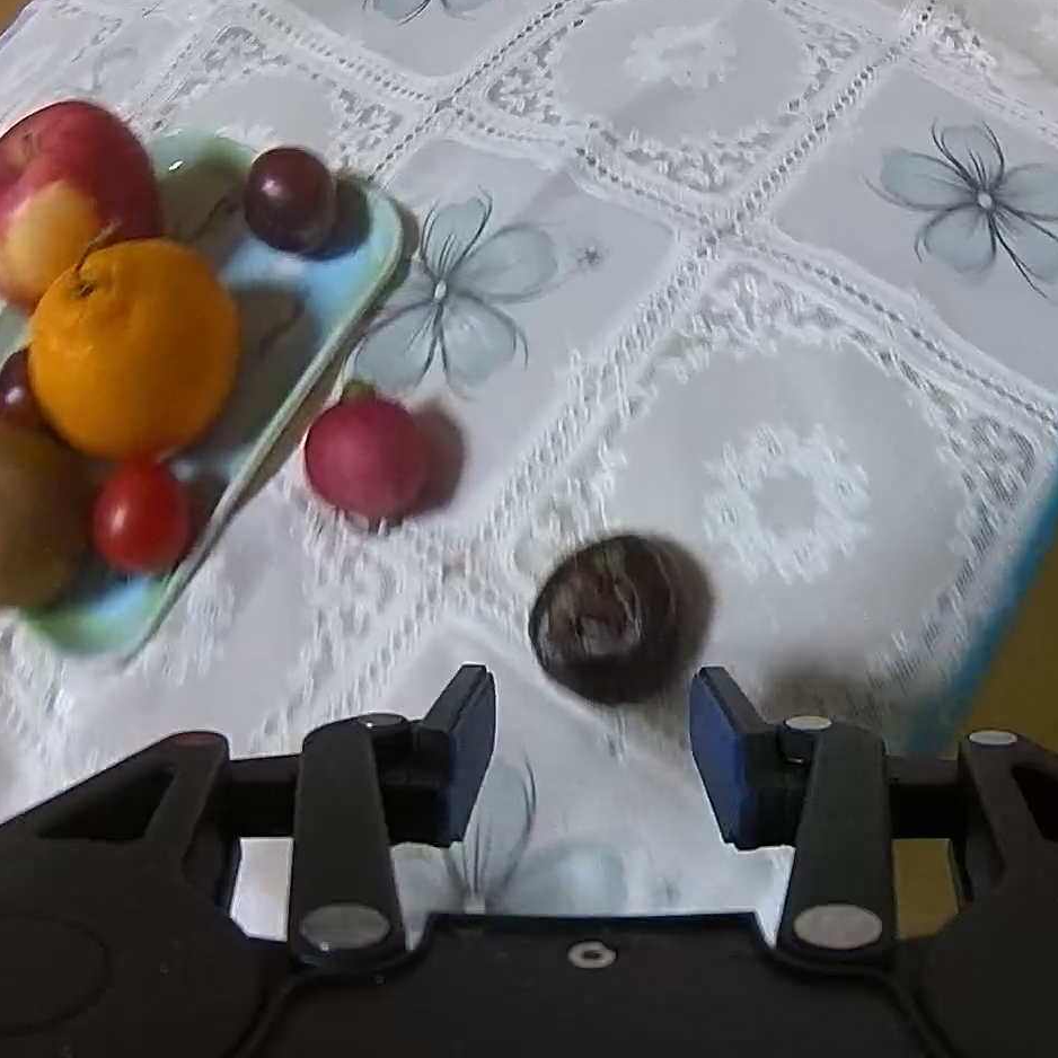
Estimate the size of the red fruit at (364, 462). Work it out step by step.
Actual size: about 3.2 cm
Edges: (338, 510), (398, 404)
Apparent size = sqrt((398 - 338)^2 + (510 - 404)^2) = 122 px
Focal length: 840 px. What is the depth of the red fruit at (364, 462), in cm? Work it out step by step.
Distance from the camera = focal length * actual size / apparent size = 840 * 3.2 / 122 = 22.0 cm
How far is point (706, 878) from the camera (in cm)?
18.5
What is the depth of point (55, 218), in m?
0.21
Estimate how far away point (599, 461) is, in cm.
23.1
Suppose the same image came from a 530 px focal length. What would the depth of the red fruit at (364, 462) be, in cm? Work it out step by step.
Distance from the camera = focal length * actual size / apparent size = 530 * 3.2 / 122 = 13.9 cm
